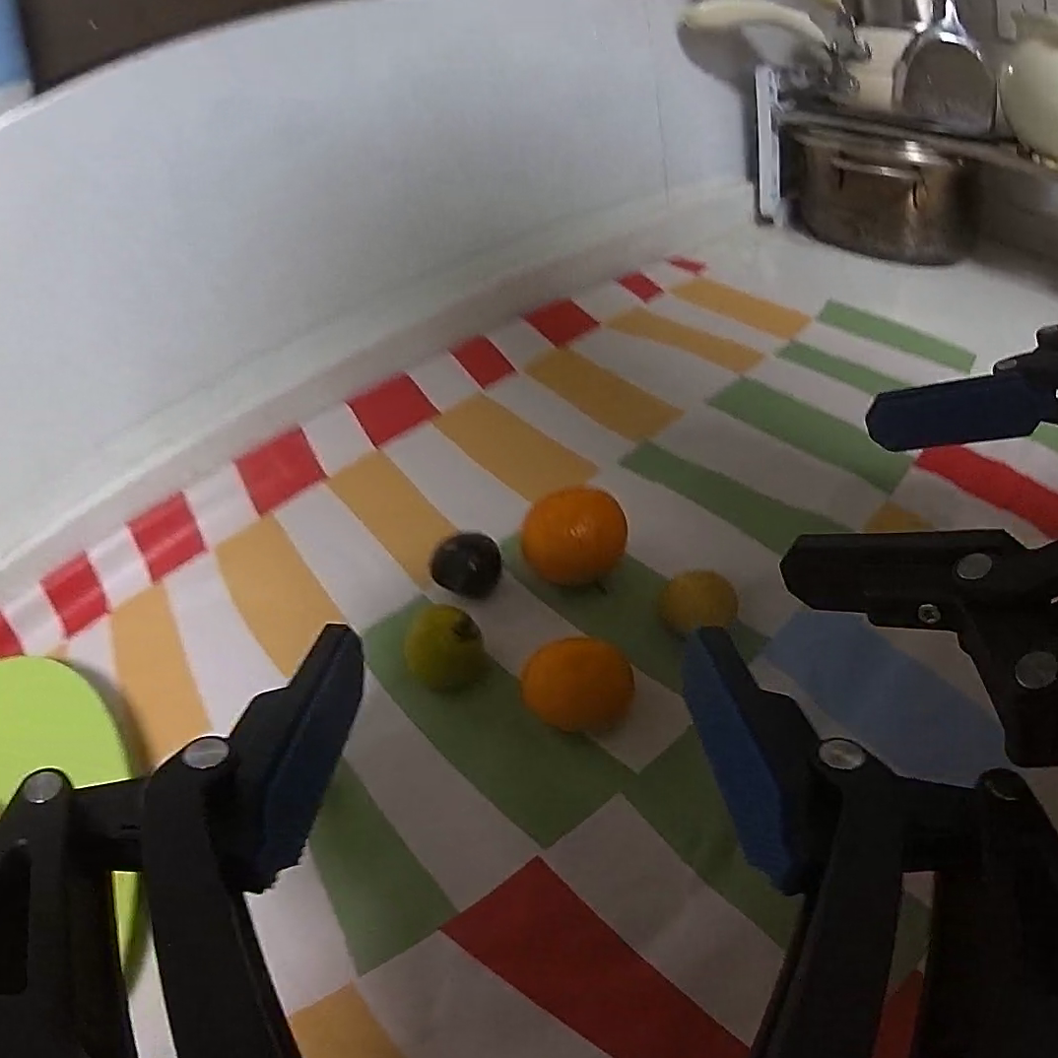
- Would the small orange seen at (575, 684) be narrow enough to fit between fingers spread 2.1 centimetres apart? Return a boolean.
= false
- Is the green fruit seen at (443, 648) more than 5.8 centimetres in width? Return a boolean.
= false
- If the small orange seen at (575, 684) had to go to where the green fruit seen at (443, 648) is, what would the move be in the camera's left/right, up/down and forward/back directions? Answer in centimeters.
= left by 4.1, then up by 0.5, then forward by 2.0
